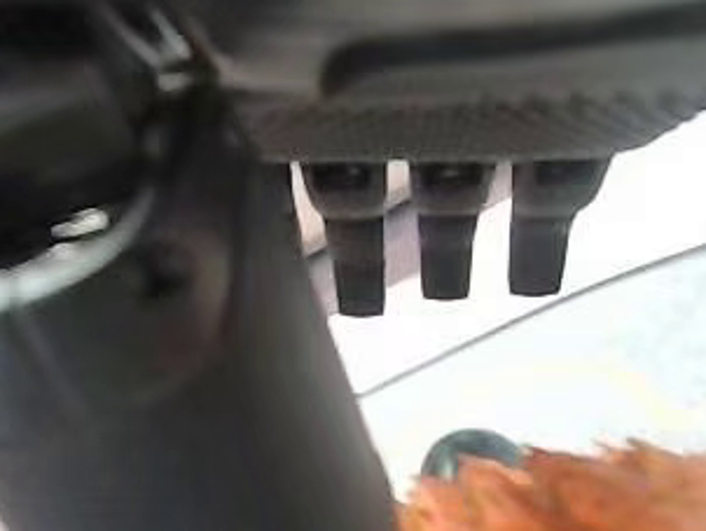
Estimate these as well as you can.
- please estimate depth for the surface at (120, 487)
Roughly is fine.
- The camera is 0.05 meters from the surface at (120, 487).
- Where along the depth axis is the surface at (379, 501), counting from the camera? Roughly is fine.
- Approximately 0.07 meters.
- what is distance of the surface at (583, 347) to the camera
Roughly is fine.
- Roughly 0.30 meters.
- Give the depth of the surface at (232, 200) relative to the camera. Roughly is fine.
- Looks like 0.06 meters.
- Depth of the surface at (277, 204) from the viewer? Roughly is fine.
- About 0.06 meters.
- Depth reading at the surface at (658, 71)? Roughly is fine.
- Somewhere near 0.06 meters.
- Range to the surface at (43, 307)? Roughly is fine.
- Approximately 0.05 meters.
